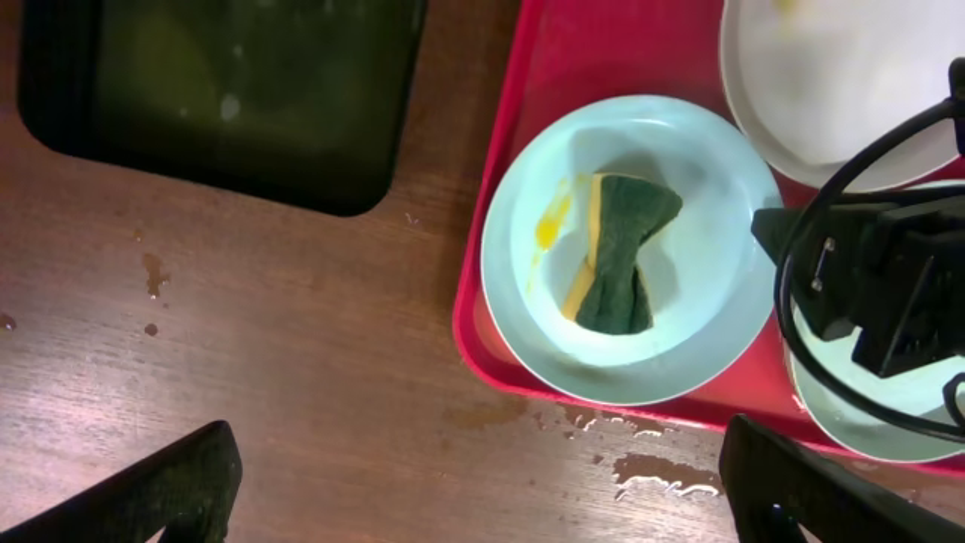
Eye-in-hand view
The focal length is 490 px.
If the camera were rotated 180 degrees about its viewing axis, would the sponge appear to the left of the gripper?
yes

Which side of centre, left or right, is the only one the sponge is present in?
right

